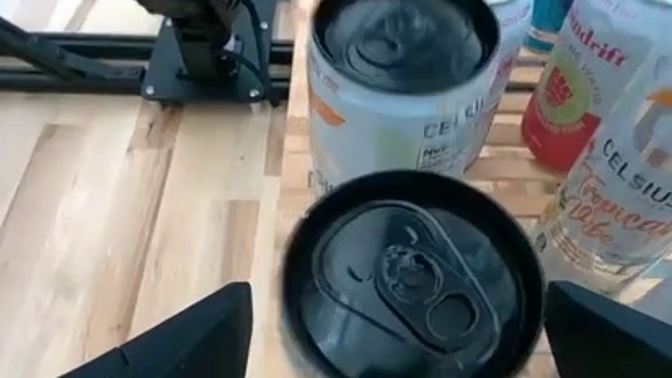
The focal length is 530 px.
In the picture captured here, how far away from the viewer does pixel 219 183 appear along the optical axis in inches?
20.14

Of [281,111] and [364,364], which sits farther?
[281,111]

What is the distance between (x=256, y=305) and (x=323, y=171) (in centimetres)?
28.2

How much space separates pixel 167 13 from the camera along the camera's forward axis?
1.606ft

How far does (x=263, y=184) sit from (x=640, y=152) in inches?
14.58

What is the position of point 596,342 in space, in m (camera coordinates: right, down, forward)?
(0.043, 0.026, 0.085)

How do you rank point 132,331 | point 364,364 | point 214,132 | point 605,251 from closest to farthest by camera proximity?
point 364,364 < point 605,251 < point 132,331 < point 214,132

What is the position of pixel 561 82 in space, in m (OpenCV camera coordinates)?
(0.120, -0.056, 0.277)

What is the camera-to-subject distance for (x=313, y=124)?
0.569ft

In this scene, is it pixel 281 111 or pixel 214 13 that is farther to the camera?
pixel 281 111

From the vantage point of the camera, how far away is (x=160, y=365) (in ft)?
0.226

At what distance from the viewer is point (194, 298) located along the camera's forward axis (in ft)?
1.459

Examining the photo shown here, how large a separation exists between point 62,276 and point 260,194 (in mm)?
184

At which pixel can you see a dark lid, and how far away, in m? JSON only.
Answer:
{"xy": [408, 62], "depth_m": 0.144}

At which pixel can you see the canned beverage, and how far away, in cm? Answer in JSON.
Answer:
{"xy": [408, 313], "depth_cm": 10.5}

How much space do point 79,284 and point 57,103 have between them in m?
0.221

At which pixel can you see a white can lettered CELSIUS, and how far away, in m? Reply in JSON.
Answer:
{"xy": [669, 158], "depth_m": 0.177}

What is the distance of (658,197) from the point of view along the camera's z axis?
0.191 meters

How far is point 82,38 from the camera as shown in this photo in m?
0.598

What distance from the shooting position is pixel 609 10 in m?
0.236
